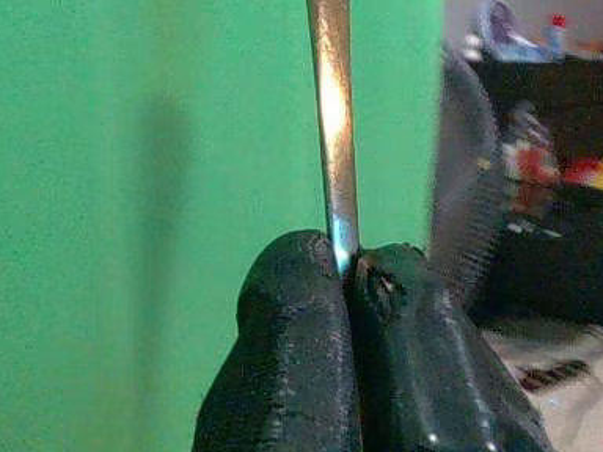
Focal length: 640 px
Prompt: Say the depth of the spot at <201, 215>. Tell me briefly.
Response: That's 221 mm.

Prompt: Quick one: depth of the spot at <314, 264>? Tell me briefly.
Response: The depth is 84 mm.

Prompt: Quick one: the spot at <374, 300> or the spot at <38, 198>, which is farther out from the camera? Tell me briefly.
Response: The spot at <38, 198> is deeper.

Prompt: depth from camera for the spot at <203, 207>
Tell me briefly.
Response: I'd say 221 mm.

Prompt: When you look at this photo, can you tell me which of the two, the spot at <319, 394> or the spot at <176, 3>, is positioned farther away from the camera that took it? Tell me briefly.
Response: It would be the spot at <176, 3>.

Prompt: I'm wondering how far the spot at <314, 264> is from the spot at <203, 207>. Tell me briefly.
Response: It's about 142 mm.

